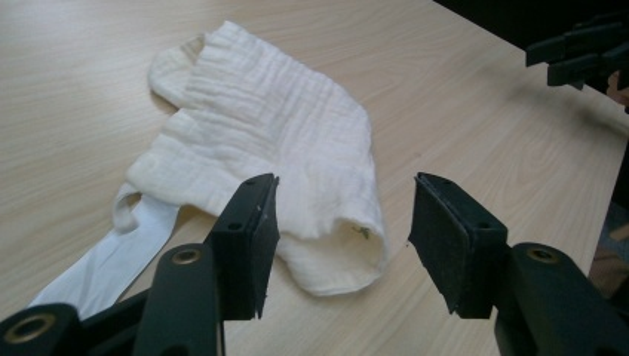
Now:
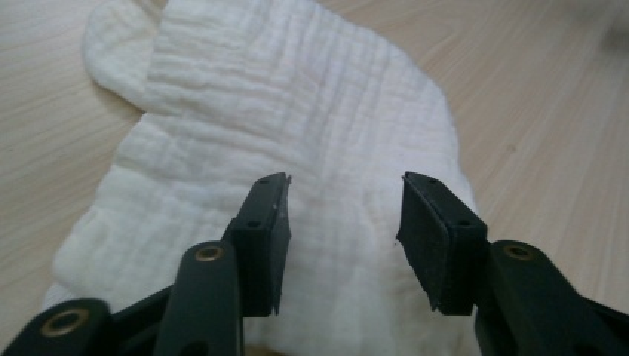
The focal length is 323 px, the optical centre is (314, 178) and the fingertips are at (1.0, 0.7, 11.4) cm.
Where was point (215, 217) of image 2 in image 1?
[214, 163]
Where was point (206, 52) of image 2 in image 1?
[220, 76]
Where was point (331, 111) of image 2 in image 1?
[290, 116]
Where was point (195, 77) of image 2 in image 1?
[212, 89]
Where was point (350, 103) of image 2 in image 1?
[303, 112]
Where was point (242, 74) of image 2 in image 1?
[239, 89]
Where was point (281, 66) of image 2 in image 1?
[261, 87]
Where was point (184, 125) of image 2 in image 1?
[203, 114]
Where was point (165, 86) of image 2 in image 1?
[195, 93]
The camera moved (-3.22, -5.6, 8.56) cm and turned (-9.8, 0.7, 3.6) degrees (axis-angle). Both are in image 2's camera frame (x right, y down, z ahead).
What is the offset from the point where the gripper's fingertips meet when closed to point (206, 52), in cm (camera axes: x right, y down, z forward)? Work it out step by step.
Match in image 1: (220, 76)
Lens distortion: small
Corrected for the turn = (220, 76) rotated by (9.8, -0.7, -3.6) degrees = (200, 18)
Disparity in y = 18 - 52 = -34 px
Pixels from centre = 18 - 178 = -160 px
Depth = (focal length * move down - pixels from centre * move ahead) / disparity = (323 * (-5.6) - (-160) * 8.56) / (-34) = (-1808.8 - (-1369.6)) / (-34) = -439.2 / (-34) = 12.9 cm
Right of the camera = (x - centre x) * depth / focal length = (206 - 314) * 12.9 / 323 = -4.3 cm
Down from the camera = (y - centre y) * depth / focal length = (52 - 178) * 12.9 / 323 = -5.0 cm
Offset = (right, down, depth) - fingertips = (-4.3, -5.0, 12.9) - (1.0, 0.7, 11.4) = (-5.3, -5.7, 1.5) cm
Between the fingers? no
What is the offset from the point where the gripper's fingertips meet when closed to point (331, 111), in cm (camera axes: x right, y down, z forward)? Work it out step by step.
Match in image 1: (290, 116)
Lens distortion: small
Corrected for the turn = (290, 116) rotated by (9.8, -0.7, -3.6) degrees = (279, 58)
Disparity in y = 58 - 111 = -53 px
Pixels from centre = 58 - 178 = -120 px
Depth = (focal length * move down - pixels from centre * move ahead) / disparity = (323 * (-5.6) - (-120) * 8.56) / (-53) = (-1808.8 - (-1027.2)) / (-53) = -781.6 / (-53) = 14.7 cm
Right of the camera = (x - centre x) * depth / focal length = (331 - 314) * 14.7 / 323 = 0.8 cm
Down from the camera = (y - centre y) * depth / focal length = (111 - 178) * 14.7 / 323 = -3.0 cm
Offset = (right, down, depth) - fingertips = (0.8, -3.0, 14.7) - (1.0, 0.7, 11.4) = (-0.2, -3.7, 3.3) cm
Between the fingers? no
